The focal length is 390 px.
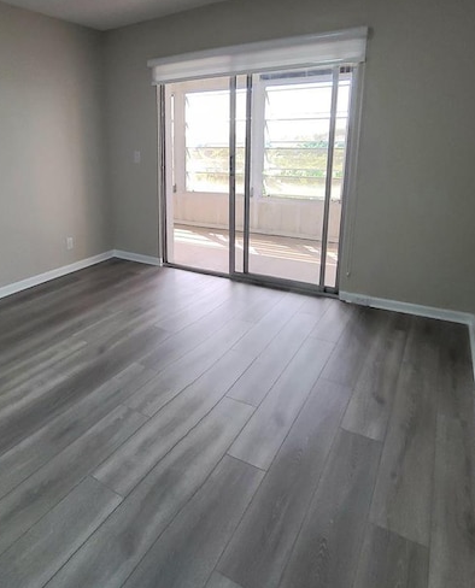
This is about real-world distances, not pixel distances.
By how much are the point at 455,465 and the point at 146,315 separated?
7.07 feet

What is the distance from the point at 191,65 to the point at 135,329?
2.52 metres

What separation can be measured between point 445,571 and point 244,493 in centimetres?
68

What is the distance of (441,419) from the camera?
2.22m

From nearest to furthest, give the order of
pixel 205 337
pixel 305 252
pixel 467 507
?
pixel 467 507
pixel 205 337
pixel 305 252

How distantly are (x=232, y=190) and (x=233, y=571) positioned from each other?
3.00m

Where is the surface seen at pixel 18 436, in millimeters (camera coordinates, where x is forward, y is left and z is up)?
(1870, 1072, -680)

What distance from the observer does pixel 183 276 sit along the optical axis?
162 inches

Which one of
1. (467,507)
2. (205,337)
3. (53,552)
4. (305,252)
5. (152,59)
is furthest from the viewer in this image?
(305,252)

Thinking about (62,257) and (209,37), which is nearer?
(209,37)

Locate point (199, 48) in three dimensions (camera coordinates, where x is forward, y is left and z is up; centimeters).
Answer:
(334, 36, 232)

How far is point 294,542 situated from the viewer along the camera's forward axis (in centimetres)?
156

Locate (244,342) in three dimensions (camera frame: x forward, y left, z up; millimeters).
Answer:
(2836, -22, -315)

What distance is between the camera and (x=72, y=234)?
13.2 ft

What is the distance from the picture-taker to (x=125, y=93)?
386 centimetres

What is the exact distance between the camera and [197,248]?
17.2ft

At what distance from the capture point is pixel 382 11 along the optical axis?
8.95 ft

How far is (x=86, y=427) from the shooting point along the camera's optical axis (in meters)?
1.96

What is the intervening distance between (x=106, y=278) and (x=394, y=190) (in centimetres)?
279

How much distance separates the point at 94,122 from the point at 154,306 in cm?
227

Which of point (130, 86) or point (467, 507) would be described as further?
point (130, 86)

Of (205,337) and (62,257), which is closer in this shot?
(205,337)

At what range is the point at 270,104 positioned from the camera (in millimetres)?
4908
